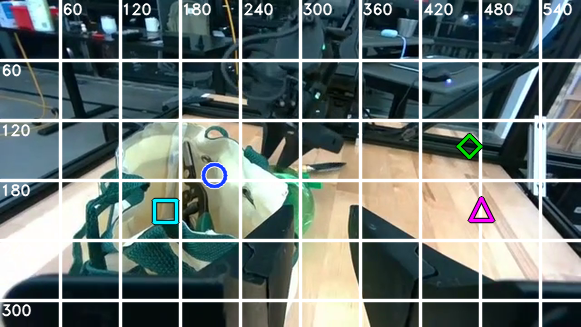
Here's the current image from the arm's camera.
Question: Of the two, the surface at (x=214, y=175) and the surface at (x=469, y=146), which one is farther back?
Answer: the surface at (x=469, y=146)

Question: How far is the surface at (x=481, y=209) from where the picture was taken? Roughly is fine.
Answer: 46 centimetres

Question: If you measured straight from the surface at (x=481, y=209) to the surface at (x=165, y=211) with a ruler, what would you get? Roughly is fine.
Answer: 45 centimetres

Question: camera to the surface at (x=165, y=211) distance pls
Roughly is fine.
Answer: 30 centimetres

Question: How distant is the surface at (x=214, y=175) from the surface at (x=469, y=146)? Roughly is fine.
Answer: 58 centimetres

